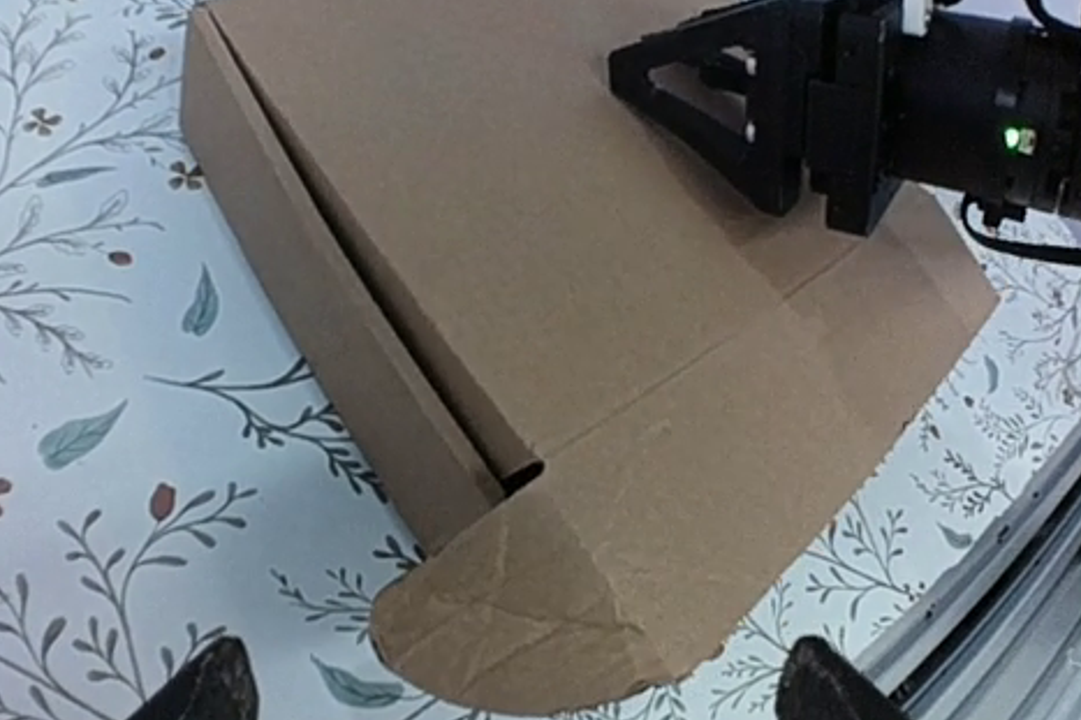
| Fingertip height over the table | 137 mm |
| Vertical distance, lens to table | 236 mm |
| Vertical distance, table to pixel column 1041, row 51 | 181 mm |
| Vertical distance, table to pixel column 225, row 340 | 0 mm |
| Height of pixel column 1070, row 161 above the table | 168 mm |
